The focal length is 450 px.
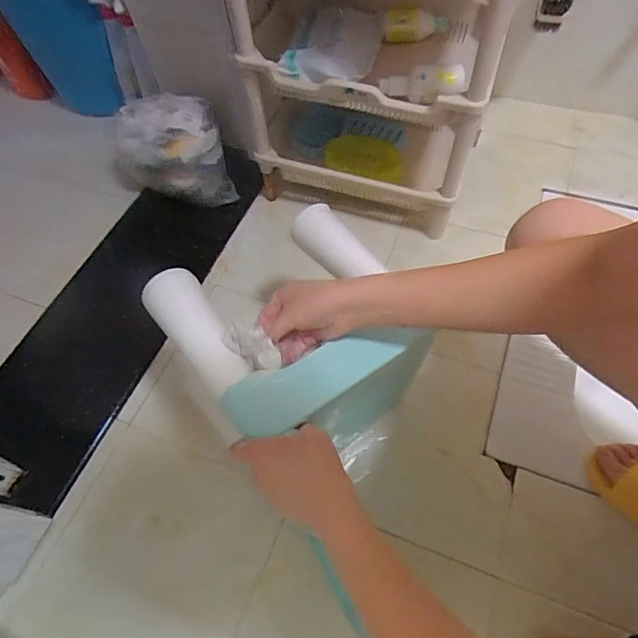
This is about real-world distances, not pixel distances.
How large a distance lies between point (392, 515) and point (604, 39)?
3.290 feet

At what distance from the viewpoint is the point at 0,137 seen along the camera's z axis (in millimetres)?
1055

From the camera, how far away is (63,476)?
2.667 ft

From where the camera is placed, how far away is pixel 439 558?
0.630 metres

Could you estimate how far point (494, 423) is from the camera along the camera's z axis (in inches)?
28.88

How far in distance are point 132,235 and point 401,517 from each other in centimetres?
74.3

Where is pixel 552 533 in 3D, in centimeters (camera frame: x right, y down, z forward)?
(32.9, 30.1, 63.7)

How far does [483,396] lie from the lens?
0.736m

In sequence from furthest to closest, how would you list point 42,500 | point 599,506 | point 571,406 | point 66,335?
point 66,335
point 42,500
point 571,406
point 599,506

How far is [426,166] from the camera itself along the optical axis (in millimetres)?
905

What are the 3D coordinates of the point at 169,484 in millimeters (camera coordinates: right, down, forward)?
(-232, 256, 702)

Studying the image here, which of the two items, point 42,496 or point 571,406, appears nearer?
point 571,406

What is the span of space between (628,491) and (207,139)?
918 mm

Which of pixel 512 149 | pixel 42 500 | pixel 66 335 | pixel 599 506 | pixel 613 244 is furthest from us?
pixel 512 149

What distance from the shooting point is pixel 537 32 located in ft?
2.912

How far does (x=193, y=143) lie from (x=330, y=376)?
626 millimetres

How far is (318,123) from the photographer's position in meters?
0.929

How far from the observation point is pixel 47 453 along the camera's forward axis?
815 millimetres

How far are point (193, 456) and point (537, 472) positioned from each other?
0.529m

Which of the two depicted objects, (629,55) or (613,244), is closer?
(613,244)

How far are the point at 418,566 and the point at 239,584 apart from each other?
0.248 meters

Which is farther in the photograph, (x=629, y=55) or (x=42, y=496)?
(x=629, y=55)

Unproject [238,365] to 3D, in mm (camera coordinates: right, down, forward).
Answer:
(-86, 50, 482)
